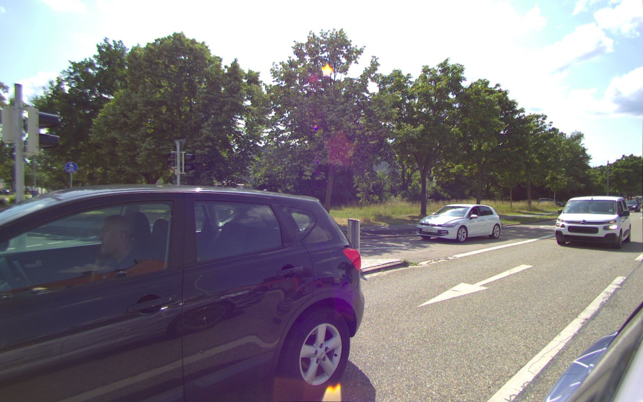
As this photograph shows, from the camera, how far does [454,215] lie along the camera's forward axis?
42.8 feet

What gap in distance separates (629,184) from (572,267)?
96.4 meters

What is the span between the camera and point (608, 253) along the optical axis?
31.9 feet

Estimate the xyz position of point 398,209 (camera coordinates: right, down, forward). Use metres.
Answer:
(6.87, 1.02, 28.25)

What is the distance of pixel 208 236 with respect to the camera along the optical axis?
3.58m

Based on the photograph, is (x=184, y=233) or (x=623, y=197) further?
(x=623, y=197)

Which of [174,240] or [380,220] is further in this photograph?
[380,220]

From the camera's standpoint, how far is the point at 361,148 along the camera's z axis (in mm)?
19425

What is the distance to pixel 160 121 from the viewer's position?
19490 millimetres

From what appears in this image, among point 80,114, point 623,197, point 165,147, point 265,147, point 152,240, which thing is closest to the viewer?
point 152,240

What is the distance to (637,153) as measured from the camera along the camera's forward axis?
77.0 metres

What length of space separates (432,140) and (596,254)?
1575 cm

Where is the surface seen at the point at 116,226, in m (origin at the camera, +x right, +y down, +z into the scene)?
(-1.19, 0.17, 1.97)

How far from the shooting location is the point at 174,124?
2367 cm

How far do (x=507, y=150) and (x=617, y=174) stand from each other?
7015 centimetres

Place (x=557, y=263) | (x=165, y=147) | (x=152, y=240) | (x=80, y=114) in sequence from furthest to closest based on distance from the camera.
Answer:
(x=80, y=114), (x=165, y=147), (x=557, y=263), (x=152, y=240)

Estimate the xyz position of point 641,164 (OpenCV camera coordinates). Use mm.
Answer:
(72563, -7076, 74333)

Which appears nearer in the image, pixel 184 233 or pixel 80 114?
pixel 184 233

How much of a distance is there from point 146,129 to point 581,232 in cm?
2187

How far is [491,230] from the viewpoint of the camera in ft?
45.1

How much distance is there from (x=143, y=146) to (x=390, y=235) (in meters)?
13.9

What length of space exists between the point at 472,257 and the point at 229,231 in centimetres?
756

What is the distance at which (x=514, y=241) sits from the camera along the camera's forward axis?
1254cm
